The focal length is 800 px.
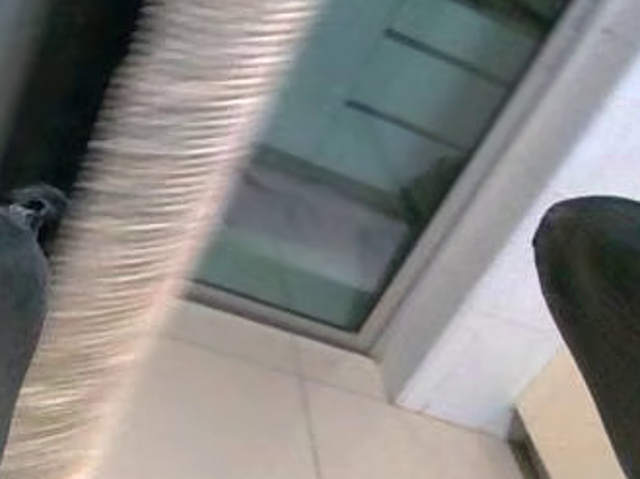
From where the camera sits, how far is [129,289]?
11.6 cm

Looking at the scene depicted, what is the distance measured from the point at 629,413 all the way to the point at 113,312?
68mm

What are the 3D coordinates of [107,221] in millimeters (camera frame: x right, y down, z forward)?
(-30, -3, 110)

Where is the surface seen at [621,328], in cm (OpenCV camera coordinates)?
(3.1, 0.9, 8.8)

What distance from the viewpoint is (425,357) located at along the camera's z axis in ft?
4.41

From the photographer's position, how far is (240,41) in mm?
97

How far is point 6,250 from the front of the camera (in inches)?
3.24

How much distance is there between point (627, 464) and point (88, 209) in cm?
7.2

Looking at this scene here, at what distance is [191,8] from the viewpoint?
9.3 centimetres

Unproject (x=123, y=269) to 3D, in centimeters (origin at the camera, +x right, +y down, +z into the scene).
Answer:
(-2.9, 0.5, 11.6)

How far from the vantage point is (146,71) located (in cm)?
9.8

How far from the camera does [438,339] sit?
1.32 m

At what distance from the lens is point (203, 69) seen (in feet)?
0.32

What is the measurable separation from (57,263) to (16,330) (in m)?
0.02

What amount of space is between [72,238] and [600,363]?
68mm

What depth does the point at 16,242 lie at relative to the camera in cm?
8.5
